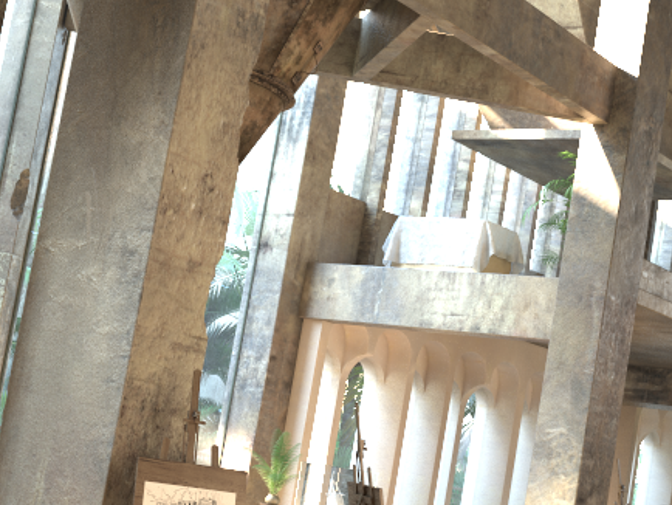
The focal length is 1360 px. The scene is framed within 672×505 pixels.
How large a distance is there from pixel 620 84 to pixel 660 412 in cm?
1152

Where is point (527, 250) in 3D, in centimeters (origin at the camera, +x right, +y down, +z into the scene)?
(302, -4, 2135)

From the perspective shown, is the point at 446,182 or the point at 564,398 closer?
the point at 564,398

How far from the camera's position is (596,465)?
14.3 m

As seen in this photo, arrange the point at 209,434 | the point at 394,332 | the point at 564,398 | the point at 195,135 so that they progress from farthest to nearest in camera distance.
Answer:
the point at 209,434, the point at 394,332, the point at 564,398, the point at 195,135

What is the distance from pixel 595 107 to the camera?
14451 millimetres

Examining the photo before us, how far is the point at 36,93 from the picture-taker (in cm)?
1470

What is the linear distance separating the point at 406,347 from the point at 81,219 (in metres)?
10.2

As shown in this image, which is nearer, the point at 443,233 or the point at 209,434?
the point at 443,233

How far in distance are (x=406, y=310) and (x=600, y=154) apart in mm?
3176

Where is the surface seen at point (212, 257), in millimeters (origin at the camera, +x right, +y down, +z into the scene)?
(-787, 41, 8989)

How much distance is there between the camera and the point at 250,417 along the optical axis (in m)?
17.0

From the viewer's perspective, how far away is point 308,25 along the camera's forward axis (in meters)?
12.4

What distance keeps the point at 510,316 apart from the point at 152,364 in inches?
294

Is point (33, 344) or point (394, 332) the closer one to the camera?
point (33, 344)

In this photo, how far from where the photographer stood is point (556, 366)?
14.4 metres

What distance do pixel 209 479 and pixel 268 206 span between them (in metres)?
9.46

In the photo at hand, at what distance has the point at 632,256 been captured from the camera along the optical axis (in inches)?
578

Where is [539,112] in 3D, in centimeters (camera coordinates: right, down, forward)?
(222, -152, 1474)

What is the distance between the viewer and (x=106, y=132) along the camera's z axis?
9077mm

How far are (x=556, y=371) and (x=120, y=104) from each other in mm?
6919

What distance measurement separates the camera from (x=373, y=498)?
9.57 meters

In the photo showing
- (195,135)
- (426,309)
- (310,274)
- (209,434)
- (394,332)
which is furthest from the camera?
(209,434)
